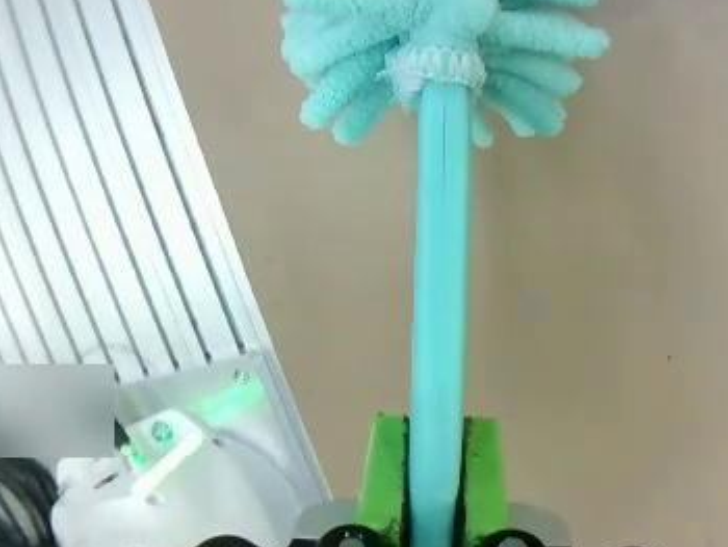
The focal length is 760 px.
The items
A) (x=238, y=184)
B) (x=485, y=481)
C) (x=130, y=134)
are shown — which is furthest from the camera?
(x=130, y=134)

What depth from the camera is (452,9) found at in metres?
0.136

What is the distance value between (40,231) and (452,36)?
1.715 feet

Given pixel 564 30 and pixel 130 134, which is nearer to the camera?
pixel 564 30

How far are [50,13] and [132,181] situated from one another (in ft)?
0.469

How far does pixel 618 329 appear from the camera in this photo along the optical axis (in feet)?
1.012

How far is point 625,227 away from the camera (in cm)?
29.4

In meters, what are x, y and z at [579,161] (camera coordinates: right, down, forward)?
(0.086, -0.044, 0.292)

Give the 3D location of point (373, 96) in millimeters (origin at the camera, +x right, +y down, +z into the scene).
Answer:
(2, -37, 155)

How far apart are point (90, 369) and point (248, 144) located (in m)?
0.349

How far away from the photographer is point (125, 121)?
51.4cm

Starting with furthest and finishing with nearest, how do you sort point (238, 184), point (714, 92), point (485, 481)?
point (238, 184) → point (714, 92) → point (485, 481)

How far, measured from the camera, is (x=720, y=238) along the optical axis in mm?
281

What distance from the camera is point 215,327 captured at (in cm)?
54.1

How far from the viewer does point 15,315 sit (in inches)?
24.56

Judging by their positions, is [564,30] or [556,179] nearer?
[564,30]

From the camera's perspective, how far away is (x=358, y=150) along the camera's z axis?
0.324 metres

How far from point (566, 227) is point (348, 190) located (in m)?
0.096

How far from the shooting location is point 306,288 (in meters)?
0.355

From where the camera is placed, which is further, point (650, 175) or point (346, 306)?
point (346, 306)

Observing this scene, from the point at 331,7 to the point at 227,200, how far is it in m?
0.218

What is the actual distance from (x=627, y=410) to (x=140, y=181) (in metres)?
0.366

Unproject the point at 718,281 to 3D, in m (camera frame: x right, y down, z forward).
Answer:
(0.144, 0.004, 0.287)
